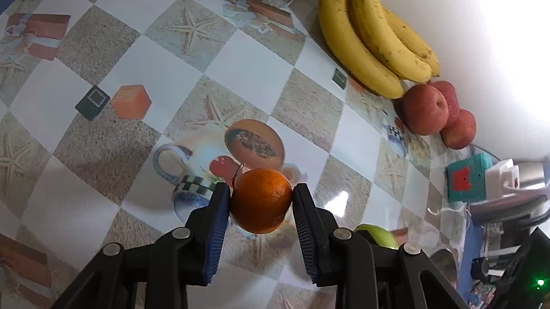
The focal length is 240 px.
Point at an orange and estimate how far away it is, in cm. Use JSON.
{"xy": [261, 196], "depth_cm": 11.1}
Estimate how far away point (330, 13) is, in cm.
23.4
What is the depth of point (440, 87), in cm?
30.2
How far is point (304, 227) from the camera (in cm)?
8.9
